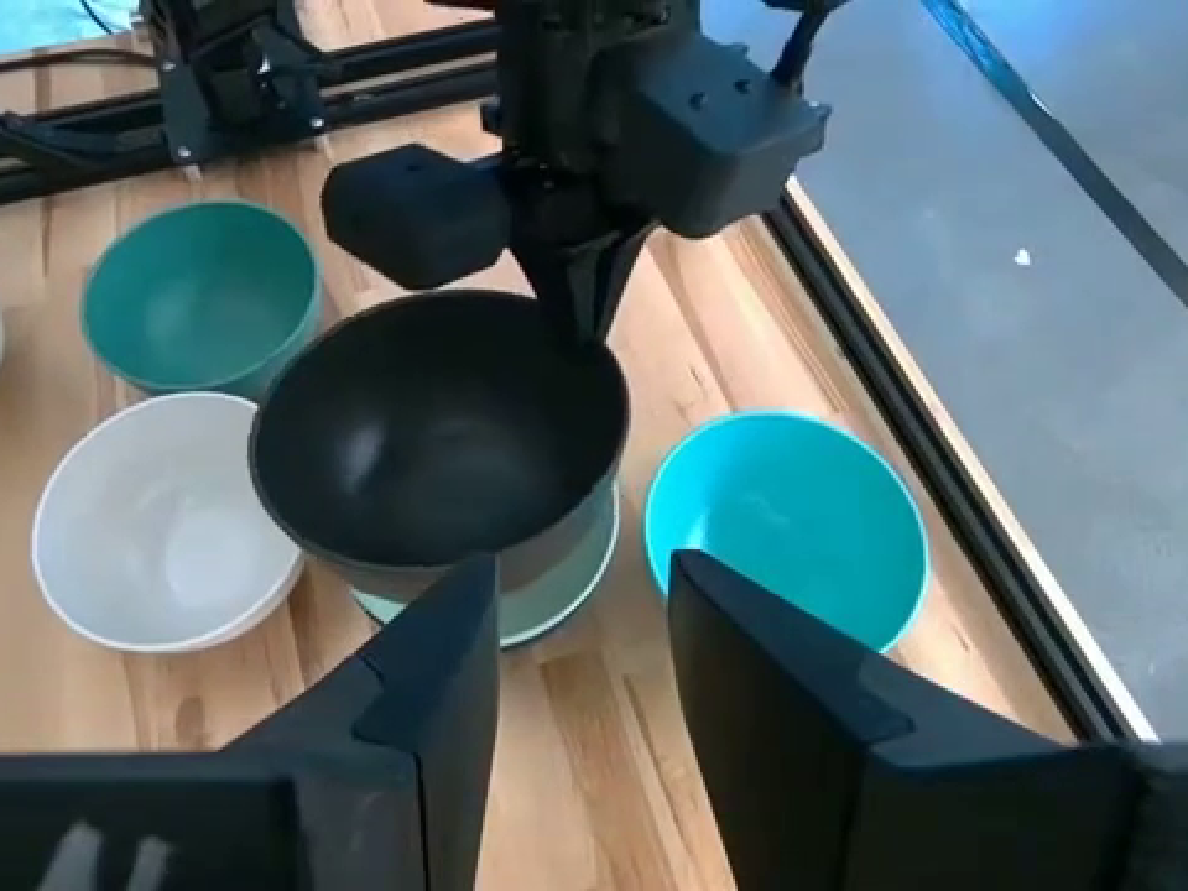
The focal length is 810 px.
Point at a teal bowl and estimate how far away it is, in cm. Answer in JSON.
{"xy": [780, 496], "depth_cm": 48.9}
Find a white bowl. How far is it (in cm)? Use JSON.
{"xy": [169, 565], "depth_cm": 49.0}
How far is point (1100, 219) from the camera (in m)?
1.80
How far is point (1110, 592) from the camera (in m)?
1.39
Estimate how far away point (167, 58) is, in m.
0.67
